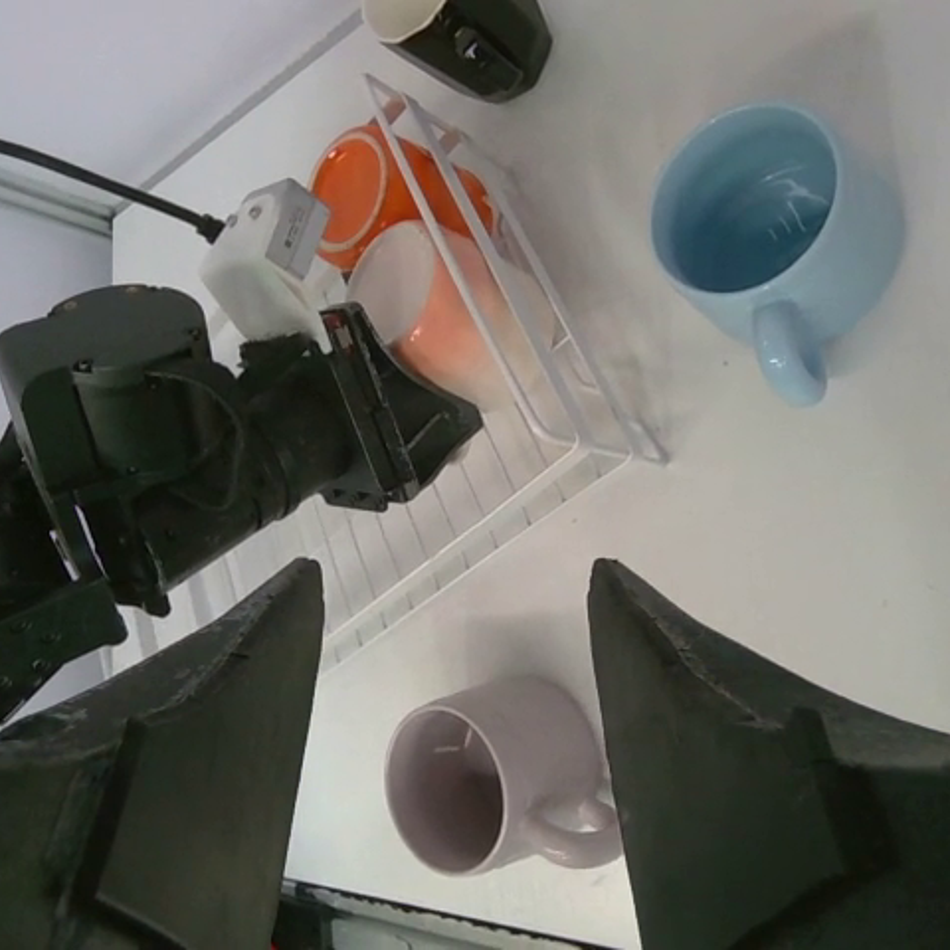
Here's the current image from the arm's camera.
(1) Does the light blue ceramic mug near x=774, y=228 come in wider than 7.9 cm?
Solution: yes
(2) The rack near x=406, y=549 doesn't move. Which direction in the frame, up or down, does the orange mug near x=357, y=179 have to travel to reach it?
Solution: down
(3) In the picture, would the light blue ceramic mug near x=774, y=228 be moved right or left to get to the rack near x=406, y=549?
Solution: left
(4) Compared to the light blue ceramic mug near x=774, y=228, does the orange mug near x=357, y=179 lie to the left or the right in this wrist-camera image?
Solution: left
